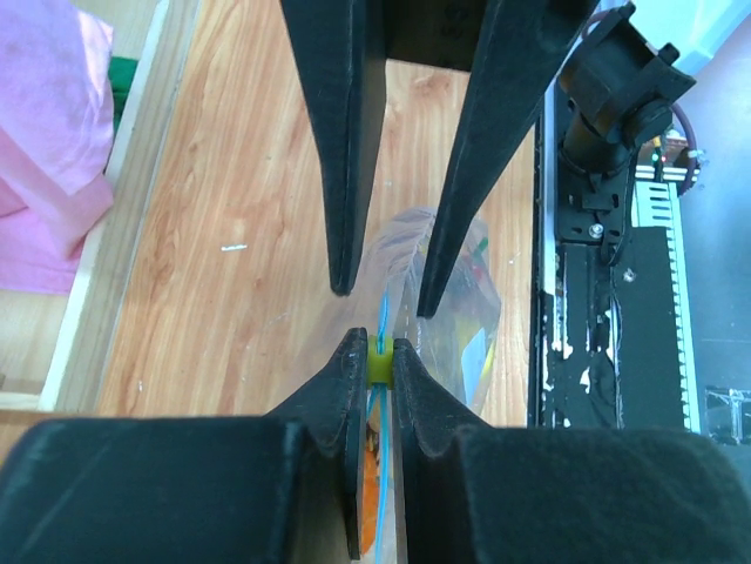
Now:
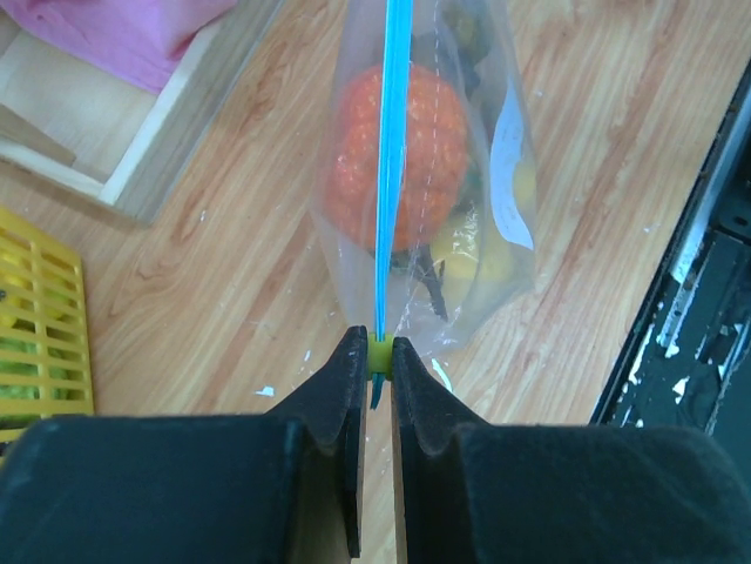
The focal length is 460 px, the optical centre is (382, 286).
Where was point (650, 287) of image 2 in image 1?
[532, 305]
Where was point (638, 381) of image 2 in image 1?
[552, 386]
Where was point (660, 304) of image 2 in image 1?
[544, 317]
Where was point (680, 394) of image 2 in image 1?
[587, 384]
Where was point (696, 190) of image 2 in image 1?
[538, 215]
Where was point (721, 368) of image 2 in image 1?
[608, 351]
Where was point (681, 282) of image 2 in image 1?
[553, 293]
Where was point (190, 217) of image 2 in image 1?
[129, 391]
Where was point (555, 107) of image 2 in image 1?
[405, 190]
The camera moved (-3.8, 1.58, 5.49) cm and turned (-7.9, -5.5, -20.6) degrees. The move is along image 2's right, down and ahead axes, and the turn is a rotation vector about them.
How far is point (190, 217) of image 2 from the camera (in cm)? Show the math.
Same point in image 1: (129, 391)
Lens distortion: small
With the camera's turn undone = (129, 391) rotated by (7.9, 5.5, 20.6) degrees = (177, 242)
Disparity in y = 242 − 217 = 25 px
Pixels from centre = 242 − 286 = -44 px
Depth = (focal length × move down − pixels from centre × move ahead) ÷ disparity = (460 × 1.58 − (-44) × 5.49) ÷ 25 = (726.8 − (-241.56)) ÷ 25 = 968.36 ÷ 25 = 38.7 cm
